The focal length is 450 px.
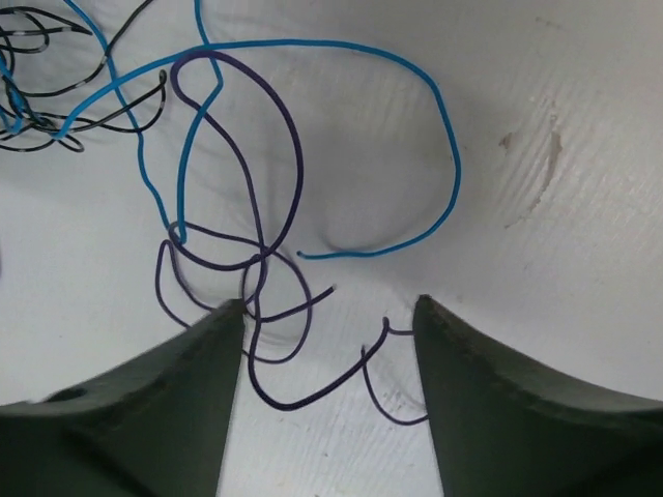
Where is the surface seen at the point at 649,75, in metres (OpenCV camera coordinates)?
(0.098, -0.054, 0.136)

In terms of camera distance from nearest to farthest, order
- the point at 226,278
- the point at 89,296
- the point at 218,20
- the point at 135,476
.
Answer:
the point at 135,476 < the point at 218,20 < the point at 226,278 < the point at 89,296

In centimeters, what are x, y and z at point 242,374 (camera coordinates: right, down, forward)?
(-4.3, 5.9, 21.0)

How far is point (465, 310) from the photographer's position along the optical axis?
176 mm

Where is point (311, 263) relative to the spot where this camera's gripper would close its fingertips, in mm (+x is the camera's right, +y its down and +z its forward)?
(-6, -12, 33)

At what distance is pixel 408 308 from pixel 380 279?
0.017 meters

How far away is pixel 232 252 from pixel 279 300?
2.9 centimetres

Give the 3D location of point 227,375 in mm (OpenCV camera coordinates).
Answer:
(-28, 34, 119)

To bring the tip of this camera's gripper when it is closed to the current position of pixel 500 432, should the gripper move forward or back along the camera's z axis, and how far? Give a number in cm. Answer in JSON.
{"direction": "back", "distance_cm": 7.8}

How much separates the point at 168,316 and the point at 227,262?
4.4cm

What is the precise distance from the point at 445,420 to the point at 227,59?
0.139 metres

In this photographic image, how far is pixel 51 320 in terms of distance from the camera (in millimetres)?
225

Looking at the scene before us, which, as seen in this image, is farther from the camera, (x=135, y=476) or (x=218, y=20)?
(x=218, y=20)

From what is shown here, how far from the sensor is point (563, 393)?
0.226ft

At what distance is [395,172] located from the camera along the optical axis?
0.534 feet

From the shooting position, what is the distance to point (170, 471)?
78mm

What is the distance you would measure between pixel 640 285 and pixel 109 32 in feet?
0.711

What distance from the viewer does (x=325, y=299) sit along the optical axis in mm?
187

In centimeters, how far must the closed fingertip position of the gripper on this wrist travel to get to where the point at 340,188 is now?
4.5

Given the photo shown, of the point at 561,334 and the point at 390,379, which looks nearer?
the point at 561,334

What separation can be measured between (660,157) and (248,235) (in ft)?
0.491

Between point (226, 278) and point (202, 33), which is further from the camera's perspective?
point (226, 278)

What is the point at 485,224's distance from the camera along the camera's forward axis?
0.163m

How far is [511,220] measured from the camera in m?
0.160

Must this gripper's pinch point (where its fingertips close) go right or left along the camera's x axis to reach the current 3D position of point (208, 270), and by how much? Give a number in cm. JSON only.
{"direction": "left", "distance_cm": 5.1}

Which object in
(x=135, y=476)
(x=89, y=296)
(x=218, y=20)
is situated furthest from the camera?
(x=89, y=296)

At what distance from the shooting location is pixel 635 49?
0.135 m
